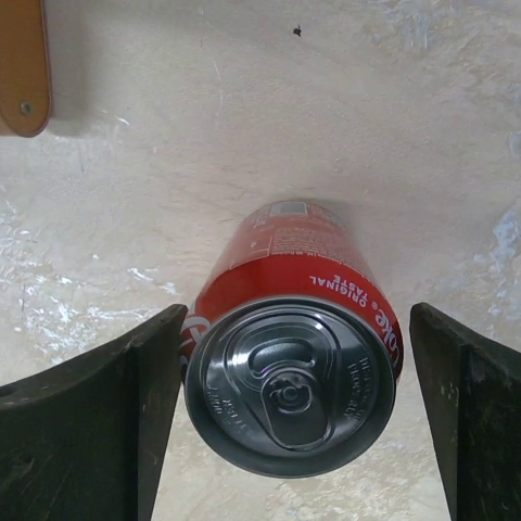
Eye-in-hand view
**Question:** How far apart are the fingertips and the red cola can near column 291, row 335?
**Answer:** approx. 4.5cm

